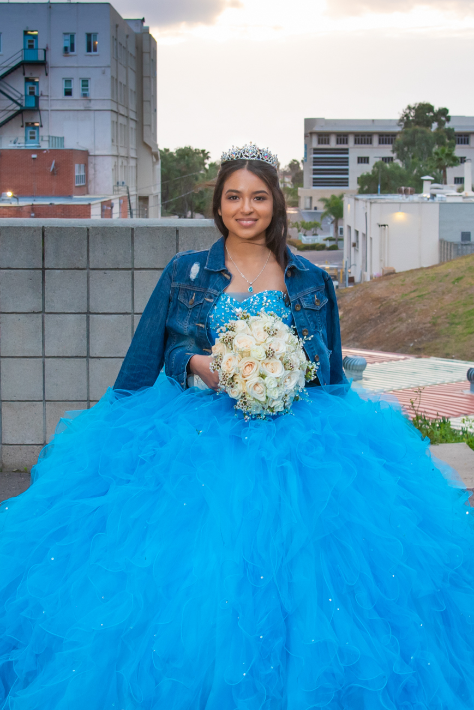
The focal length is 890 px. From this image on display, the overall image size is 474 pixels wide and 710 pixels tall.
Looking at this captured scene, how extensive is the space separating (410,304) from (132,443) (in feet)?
105

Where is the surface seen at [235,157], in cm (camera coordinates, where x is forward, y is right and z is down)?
(372, 0, -84)

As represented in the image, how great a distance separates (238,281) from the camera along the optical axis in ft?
12.6

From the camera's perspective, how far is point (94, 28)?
2273 inches

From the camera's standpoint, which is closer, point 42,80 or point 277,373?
point 277,373

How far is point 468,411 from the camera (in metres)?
12.1

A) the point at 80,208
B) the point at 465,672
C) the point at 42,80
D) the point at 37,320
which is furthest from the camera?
the point at 42,80

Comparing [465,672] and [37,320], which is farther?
[37,320]

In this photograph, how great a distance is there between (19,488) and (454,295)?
1148 inches

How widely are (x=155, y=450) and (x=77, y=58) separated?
2344 inches

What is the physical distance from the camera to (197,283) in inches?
151

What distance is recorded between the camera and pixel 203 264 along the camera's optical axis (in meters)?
3.87

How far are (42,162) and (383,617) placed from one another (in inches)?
1923

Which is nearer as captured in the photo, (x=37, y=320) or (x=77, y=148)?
(x=37, y=320)

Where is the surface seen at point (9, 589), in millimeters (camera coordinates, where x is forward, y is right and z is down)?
(3425, -849, 871)

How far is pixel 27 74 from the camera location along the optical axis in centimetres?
5866

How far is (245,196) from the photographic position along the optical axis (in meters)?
3.70

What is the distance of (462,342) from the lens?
27688mm

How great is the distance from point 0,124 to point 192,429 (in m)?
61.6

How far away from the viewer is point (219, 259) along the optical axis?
3845mm

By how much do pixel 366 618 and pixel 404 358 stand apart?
18.4 metres

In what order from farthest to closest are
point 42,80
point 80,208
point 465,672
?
point 42,80
point 80,208
point 465,672

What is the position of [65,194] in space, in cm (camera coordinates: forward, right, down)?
(5024, -972, -911)
